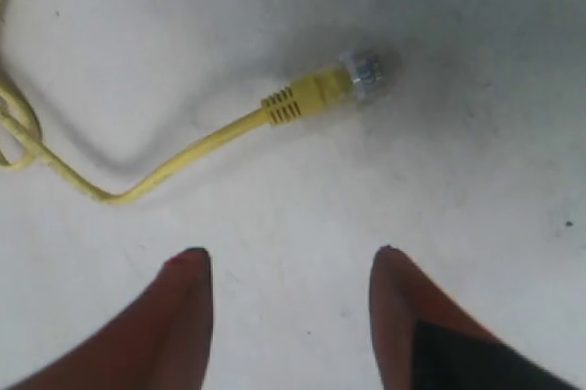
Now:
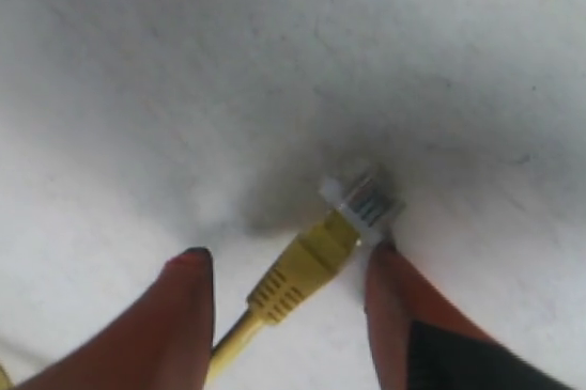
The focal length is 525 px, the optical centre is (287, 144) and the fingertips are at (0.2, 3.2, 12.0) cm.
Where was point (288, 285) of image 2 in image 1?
[292, 99]
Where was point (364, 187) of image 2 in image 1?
[367, 59]
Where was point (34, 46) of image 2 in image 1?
out of view
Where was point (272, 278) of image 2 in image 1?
[283, 92]
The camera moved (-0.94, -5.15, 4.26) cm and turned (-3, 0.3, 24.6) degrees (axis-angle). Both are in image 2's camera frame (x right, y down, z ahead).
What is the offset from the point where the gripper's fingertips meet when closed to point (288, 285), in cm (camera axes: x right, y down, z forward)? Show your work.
Match in image 1: (292, 99)
Lens distortion: small
Corrected for the turn = (292, 99) rotated by (3, -0.3, -24.6) degrees = (264, 75)
Disparity in y = 75 - 285 = -210 px
Pixels from centre = 75 - 144 = -69 px
Depth = (focal length * move down - pixels from centre * move ahead) / disparity = (525 * (-5.15) - (-69) * 4.26) / (-210) = (-2703.75 - (-293.94)) / (-210) = -2409.81 / (-210) = 11.5 cm
Right of the camera = (x - centre x) * depth / focal length = (288 - 287) * 11.5 / 525 = 0.0 cm
Down from the camera = (y - centre y) * depth / focal length = (285 - 144) * 11.5 / 525 = 3.1 cm
Offset = (right, down, depth) - fingertips = (0.0, 3.1, 11.5) - (0.2, 3.2, 12.0) = (-0.2, -0.1, -0.5) cm
Between the fingers? yes
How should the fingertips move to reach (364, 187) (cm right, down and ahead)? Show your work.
Match in image 1: (367, 59)
Lens distortion: small
Corrected for the turn = (367, 59) rotated by (3, -0.3, -24.6) degrees = (316, 6)
Disparity in y = 6 - 187 = -181 px
Pixels from centre = 6 - 144 = -138 px
Depth = (focal length * move down - pixels from centre * move ahead) / disparity = (525 * (-5.15) - (-138) * 4.26) / (-181) = (-2703.75 - (-587.88)) / (-181) = -2115.87 / (-181) = 11.7 cm
Right of the camera = (x - centre x) * depth / focal length = (364 - 287) * 11.7 / 525 = 1.7 cm
Down from the camera = (y - centre y) * depth / focal length = (187 - 144) * 11.7 / 525 = 1.0 cm
Offset = (right, down, depth) - fingertips = (1.7, 1.0, 11.7) - (0.2, 3.2, 12.0) = (1.5, -2.2, -0.3) cm
Between the fingers? no
